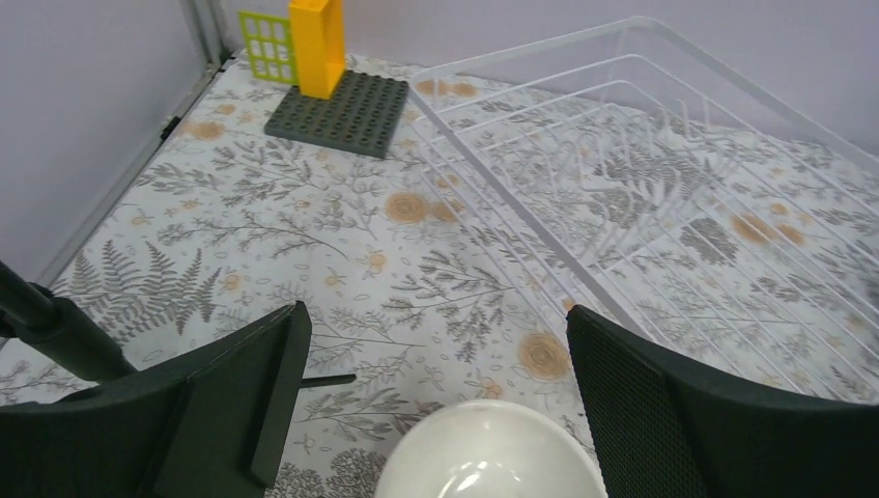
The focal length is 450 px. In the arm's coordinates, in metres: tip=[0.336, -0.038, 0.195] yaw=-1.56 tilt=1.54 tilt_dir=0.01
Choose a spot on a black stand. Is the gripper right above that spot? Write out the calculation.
Black stand: pixel (52, 321)
Going straight down, the gripper lands at: (403, 452)
Error right in the image ≈ -0.137 m
Error up in the image ≈ 0.001 m
Image right, in the arm's axes = (cos(yaw), sin(yaw)) = (cos(-1.56), sin(-1.56)) = (0.011, -1.000)
Image up, in the arm's axes = (-sin(yaw), cos(yaw)) = (1.000, 0.011)
Move = error right × image right + error up × image up = -0.137 × (0.011, -1.000) + 0.001 × (1.000, 0.011) = (-0.001, 0.137) m
Goal = tip + move = (0.336, -0.038) + (-0.001, 0.137) = (0.335, 0.099) m
Distance to move = √((-0.001)² + 0.137²) = 0.137 m
Lined up (within 0.02 m)? 0.137 ≥ 0.02, so no
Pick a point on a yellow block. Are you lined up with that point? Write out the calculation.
Yellow block: pixel (315, 57)
Going straight down, the gripper lands at: (403, 452)
Error right in the image ≈ -0.113 m
Error up in the image ≈ 0.357 m
Image right, in the arm's axes = (cos(yaw), sin(yaw)) = (cos(-1.56), sin(-1.56)) = (0.011, -1.000)
Image up, in the arm's axes = (-sin(yaw), cos(yaw)) = (1.000, 0.011)
Move = error right × image right + error up × image up = -0.113 × (0.011, -1.000) + 0.357 × (1.000, 0.011) = (0.356, 0.117) m
Goal = tip + move = (0.336, -0.038) + (0.356, 0.117) = (0.692, 0.079) m
Distance to move = √(0.356² + 0.117²) = 0.375 m
Lined up (within 0.02 m)? 0.375 ≥ 0.02, so no
